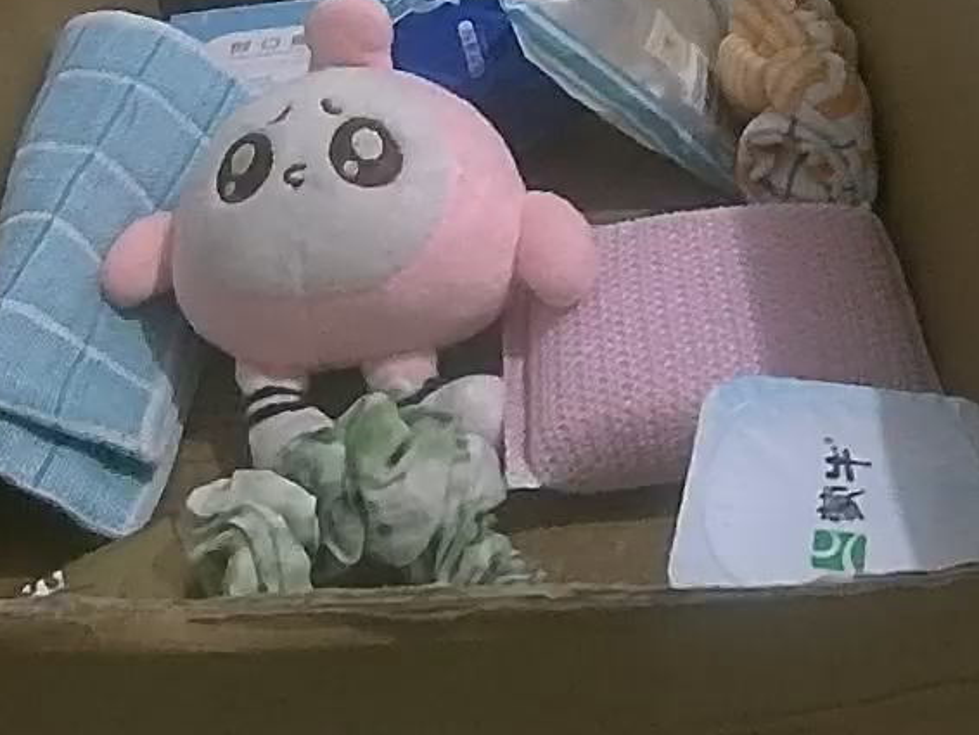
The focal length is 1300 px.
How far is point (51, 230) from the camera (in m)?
0.324
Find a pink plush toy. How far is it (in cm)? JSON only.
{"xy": [334, 229], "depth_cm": 30.9}
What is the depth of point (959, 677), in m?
0.190
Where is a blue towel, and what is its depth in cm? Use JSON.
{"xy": [83, 263], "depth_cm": 33.0}
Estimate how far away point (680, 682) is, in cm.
18.7
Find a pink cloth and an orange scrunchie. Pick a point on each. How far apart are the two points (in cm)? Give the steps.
Pink cloth: pixel (715, 324), depth ~ 31.4 cm
Orange scrunchie: pixel (793, 82), depth ~ 35.7 cm
Gap in the image plane ~ 8.3 cm
Depth gap = 35.7 - 31.4 = 4.3 cm
Total distance = sqrt(gap in the image plane**2 + depth gap**2) = sqrt(8.3**2 + 4.3**2) = 9.3 cm
